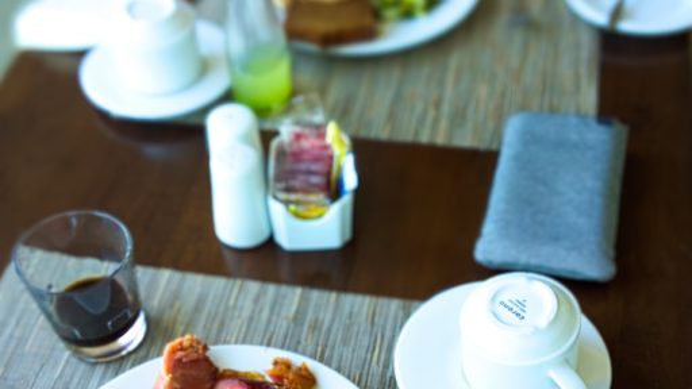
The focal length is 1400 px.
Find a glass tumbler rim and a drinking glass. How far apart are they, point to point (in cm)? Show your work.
Glass tumbler rim: at (70, 215), depth: about 102.6 cm
Drinking glass: at (84, 282), depth: about 101.7 cm
Difference across the image: about 5.0 cm
Depth difference = 102.6 - 101.7 = 0.9 cm
Straight-line distance = sqrt(difference across the image^2 + depth difference^2) = sqrt(5.0^2 + 0.9^2) = 5.1 cm
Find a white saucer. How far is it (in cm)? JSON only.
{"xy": [164, 103], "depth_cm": 117.6}
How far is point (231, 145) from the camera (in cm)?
103.6
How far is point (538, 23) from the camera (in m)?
1.278
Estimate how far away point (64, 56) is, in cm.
124.9
